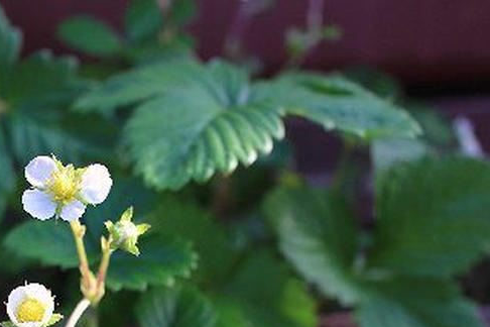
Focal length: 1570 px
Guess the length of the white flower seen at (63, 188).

about 16 millimetres

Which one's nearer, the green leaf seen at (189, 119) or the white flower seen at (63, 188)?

the white flower

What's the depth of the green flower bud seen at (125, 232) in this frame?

about 289 millimetres

